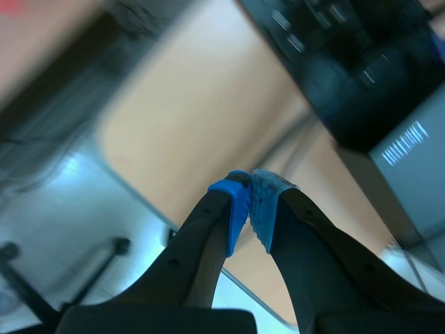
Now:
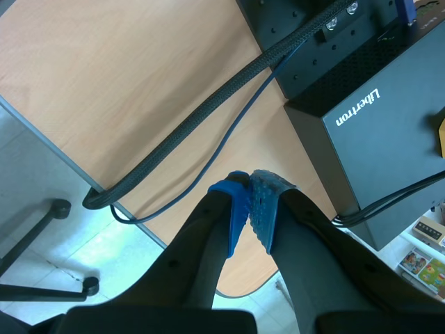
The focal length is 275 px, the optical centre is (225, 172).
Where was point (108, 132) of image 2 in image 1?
[186, 183]
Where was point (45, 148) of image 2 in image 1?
[107, 192]
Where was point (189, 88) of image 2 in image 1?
[249, 140]
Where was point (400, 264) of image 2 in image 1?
out of view
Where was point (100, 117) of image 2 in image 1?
[180, 172]
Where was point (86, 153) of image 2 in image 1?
[170, 201]
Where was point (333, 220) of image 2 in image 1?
[389, 244]
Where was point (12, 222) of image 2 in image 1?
[81, 260]
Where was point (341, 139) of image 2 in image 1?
[389, 171]
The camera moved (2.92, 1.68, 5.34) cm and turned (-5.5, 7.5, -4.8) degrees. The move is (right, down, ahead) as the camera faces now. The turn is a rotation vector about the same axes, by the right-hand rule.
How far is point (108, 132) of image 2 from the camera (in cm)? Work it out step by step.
In image 1: (186, 183)
Lens distortion: small
Corrected for the turn = (186, 183) rotated by (5.5, -7.5, 4.8) degrees = (149, 152)
Disparity in x = 149 - 108 = 41 px
Pixels from centre = 149 - 225 = -76 px
Depth = (focal length * move right - pixels from centre * move ahead) / disparity = (275 * 2.92 - (-76) * 5.34) / 41 = (803 - (-405.84)) / 41 = 1208.84 / 41 = 29.5 cm
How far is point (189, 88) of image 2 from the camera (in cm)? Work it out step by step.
In image 1: (249, 140)
Lens distortion: small
Corrected for the turn = (249, 140) rotated by (5.5, -7.5, 4.8) degrees = (217, 114)
Disparity in x = 217 - 189 = 28 px
Pixels from centre = 217 - 225 = -8 px
Depth = (focal length * move right - pixels from centre * move ahead) / disparity = (275 * 2.92 - (-8) * 5.34) / 28 = (803 - (-42.72)) / 28 = 845.72 / 28 = 30.2 cm
